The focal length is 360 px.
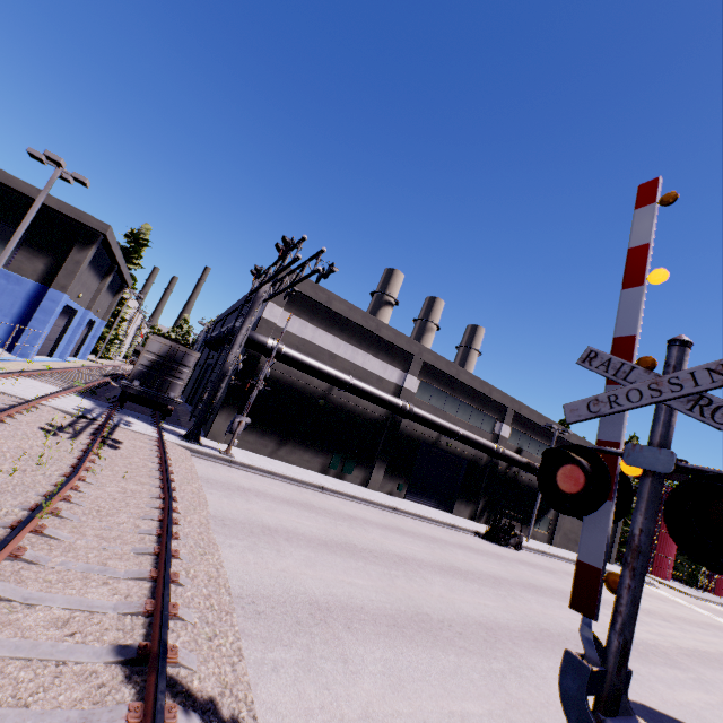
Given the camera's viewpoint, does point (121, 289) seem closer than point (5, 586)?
No

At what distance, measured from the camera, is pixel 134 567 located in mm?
5789

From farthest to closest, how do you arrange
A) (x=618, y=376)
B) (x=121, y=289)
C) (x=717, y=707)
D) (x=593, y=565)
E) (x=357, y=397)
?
(x=121, y=289), (x=357, y=397), (x=717, y=707), (x=618, y=376), (x=593, y=565)

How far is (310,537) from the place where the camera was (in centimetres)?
1099

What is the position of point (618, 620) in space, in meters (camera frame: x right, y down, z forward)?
(2.29, 2.31, 3.21)

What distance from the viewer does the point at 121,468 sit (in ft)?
33.7

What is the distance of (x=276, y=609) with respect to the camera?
641 centimetres

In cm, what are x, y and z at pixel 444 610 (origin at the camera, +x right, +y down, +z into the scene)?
(214, 642, 931)

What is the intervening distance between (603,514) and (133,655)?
5248mm

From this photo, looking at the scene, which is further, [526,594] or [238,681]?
[526,594]

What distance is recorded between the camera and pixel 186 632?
4762 millimetres

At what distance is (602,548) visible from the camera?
3.58 metres

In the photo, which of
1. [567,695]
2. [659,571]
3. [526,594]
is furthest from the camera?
[659,571]

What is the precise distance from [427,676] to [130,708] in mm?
4837

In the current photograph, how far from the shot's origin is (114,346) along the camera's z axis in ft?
210

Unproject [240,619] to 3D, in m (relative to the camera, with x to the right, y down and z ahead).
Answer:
(-1.93, 4.10, 5.74)

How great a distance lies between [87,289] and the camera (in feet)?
103

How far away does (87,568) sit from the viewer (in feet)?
17.4

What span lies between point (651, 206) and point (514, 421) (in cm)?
3008

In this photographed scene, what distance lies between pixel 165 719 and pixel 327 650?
308 centimetres

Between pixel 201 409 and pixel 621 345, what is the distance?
17.2 m

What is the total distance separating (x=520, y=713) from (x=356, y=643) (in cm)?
297

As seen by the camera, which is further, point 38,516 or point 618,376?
point 38,516
